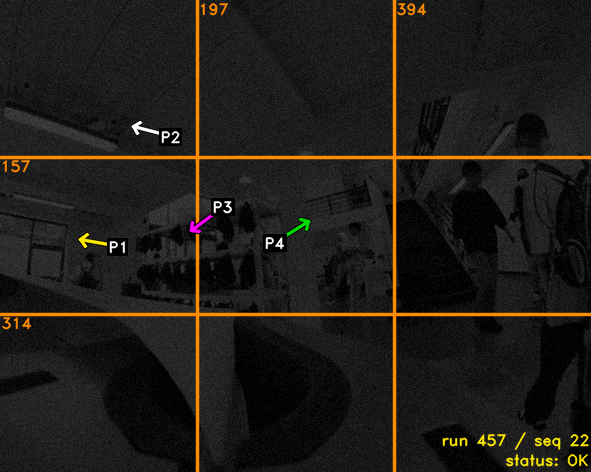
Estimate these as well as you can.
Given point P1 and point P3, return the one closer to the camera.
point P3
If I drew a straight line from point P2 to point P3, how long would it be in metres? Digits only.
1.39
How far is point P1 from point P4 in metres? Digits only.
5.25
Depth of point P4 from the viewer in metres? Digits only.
2.15
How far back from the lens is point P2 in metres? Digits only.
1.56
